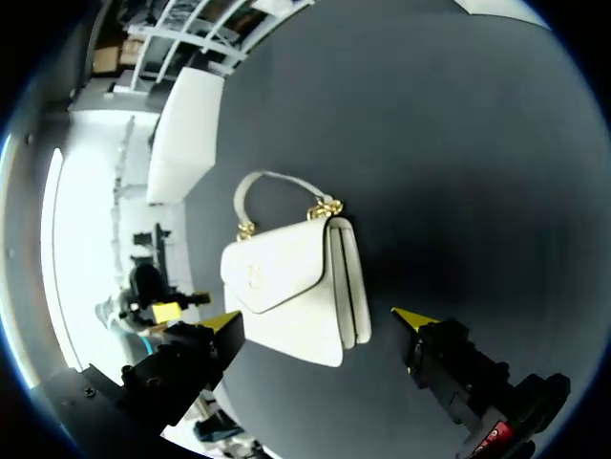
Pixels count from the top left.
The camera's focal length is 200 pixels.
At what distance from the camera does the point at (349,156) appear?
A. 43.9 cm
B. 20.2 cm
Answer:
B
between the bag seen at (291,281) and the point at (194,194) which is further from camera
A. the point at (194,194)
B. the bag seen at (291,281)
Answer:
A
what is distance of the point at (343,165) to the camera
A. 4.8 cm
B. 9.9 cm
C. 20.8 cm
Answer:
C
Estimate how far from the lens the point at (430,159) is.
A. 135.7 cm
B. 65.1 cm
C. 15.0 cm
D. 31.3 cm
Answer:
C
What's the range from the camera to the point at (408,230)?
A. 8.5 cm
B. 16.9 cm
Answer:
B
